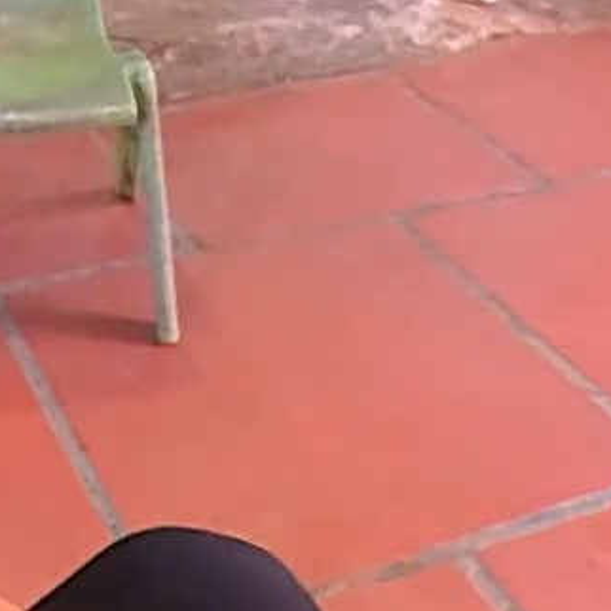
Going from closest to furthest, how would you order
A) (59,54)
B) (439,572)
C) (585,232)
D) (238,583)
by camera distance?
(238,583) → (439,572) → (59,54) → (585,232)

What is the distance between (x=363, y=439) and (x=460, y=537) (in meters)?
0.127

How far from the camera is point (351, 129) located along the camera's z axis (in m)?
1.639

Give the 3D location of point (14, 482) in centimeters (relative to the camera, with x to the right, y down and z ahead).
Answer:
(-25.9, 15.8, 102.8)

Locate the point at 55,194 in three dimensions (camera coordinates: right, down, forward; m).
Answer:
(-0.311, -0.139, 1.437)

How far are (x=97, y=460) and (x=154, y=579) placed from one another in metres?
0.626

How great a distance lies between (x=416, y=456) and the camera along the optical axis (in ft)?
3.440

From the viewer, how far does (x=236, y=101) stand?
1.655 m

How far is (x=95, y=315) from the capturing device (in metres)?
1.198

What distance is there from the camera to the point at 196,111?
163.0 cm

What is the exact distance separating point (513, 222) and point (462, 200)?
0.083 meters

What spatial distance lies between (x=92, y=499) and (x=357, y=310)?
38.1 cm

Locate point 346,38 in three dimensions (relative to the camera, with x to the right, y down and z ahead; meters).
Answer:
(0.060, -0.393, 1.722)

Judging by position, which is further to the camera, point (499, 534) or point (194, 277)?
point (194, 277)

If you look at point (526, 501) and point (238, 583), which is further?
point (526, 501)

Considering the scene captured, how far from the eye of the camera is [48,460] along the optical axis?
1037mm

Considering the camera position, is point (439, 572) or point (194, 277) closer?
point (439, 572)

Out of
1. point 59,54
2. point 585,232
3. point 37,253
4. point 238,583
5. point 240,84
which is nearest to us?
point 238,583

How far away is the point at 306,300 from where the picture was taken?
50.74 inches

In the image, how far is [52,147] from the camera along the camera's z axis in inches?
61.11

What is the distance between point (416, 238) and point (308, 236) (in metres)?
0.131

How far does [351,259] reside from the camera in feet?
4.559

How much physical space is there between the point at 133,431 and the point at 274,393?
0.145 m
